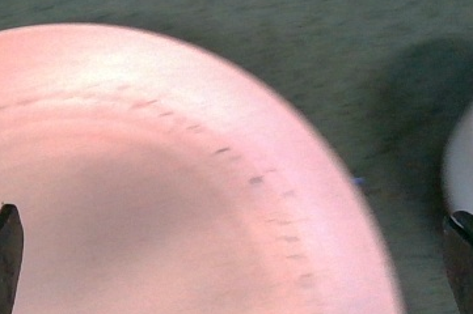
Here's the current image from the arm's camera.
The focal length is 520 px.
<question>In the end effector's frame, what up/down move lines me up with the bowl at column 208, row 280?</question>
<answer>down by 8.3 centimetres</answer>
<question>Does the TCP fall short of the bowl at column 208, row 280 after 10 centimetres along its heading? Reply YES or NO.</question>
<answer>NO</answer>
